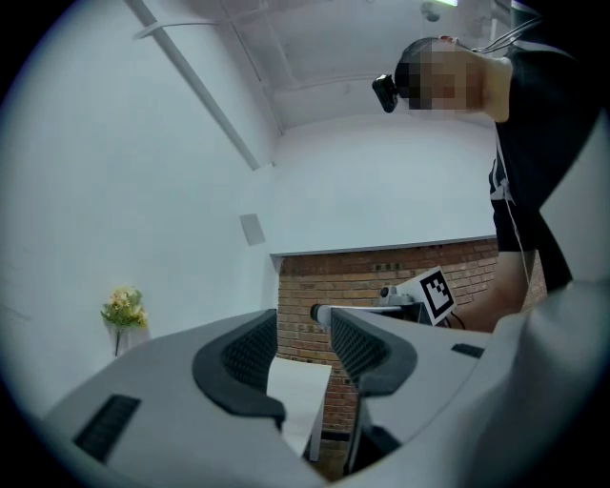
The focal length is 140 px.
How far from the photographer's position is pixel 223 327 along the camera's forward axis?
0.077m

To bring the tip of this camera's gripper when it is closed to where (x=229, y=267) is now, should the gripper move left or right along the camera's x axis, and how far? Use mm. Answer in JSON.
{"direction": "left", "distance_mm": 455}

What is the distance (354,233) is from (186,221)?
0.910 metres

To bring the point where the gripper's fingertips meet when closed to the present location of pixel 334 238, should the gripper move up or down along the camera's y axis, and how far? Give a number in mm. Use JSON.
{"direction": "up", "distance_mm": 81}

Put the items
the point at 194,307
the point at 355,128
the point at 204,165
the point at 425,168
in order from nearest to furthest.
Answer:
the point at 194,307
the point at 204,165
the point at 425,168
the point at 355,128

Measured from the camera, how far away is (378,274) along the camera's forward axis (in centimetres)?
87.3

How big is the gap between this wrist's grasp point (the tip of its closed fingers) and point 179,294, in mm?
681

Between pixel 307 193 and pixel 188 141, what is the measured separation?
0.831m

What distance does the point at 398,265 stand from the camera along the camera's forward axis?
854mm

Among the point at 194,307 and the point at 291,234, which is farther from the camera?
the point at 291,234

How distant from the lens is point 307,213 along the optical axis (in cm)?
100.4

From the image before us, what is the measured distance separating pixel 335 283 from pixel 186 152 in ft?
3.742

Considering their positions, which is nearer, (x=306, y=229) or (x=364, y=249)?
(x=364, y=249)

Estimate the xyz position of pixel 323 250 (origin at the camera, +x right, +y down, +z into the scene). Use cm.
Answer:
(11.9, 4.5, 88.7)

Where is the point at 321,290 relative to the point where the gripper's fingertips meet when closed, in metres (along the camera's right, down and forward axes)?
(0.108, 0.266, 0.832)

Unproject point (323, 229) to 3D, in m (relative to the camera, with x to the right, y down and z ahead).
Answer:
(0.125, -0.091, 0.931)

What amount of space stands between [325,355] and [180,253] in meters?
0.991

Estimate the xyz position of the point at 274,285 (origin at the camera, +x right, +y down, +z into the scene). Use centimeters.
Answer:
(-21.3, 30.7, 100.5)

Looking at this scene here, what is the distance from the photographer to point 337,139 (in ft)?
4.014

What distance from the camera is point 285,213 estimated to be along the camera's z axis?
105.3 cm

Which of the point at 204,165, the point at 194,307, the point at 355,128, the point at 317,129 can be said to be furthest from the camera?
the point at 317,129

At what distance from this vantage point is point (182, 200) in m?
0.528

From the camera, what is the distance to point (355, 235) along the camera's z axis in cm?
86.2

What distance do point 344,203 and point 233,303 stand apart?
0.969m

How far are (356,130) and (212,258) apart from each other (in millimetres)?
1716

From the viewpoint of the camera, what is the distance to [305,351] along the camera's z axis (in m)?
0.819
